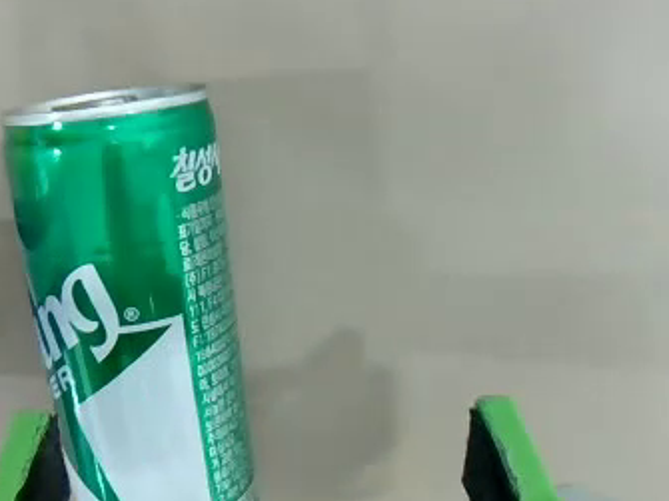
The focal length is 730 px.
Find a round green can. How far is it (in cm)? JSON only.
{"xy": [132, 370], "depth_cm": 16.1}
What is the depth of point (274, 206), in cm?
20.1
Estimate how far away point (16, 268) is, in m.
0.214
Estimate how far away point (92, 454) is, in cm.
17.0
